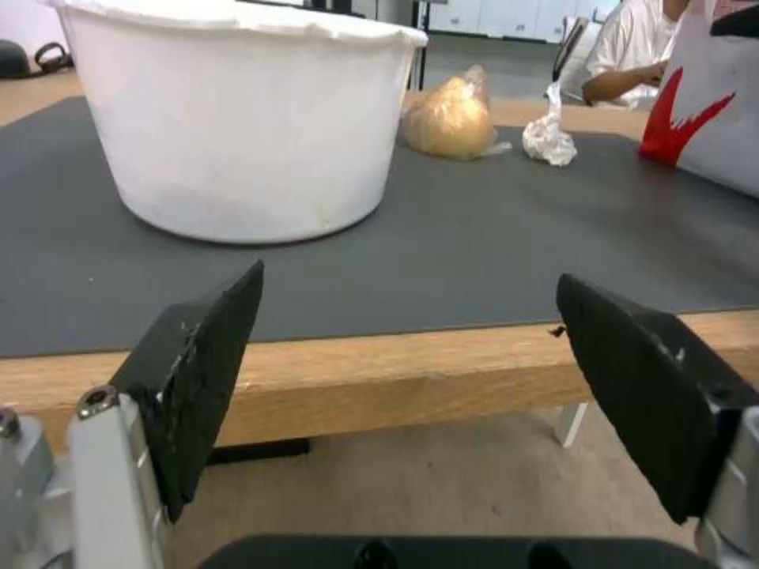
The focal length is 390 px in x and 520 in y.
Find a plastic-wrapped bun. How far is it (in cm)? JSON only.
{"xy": [449, 123], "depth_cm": 38.8}
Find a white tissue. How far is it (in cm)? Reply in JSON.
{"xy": [544, 143], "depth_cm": 42.6}
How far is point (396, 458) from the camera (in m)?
1.164
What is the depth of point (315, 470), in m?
1.103
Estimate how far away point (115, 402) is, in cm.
7.1
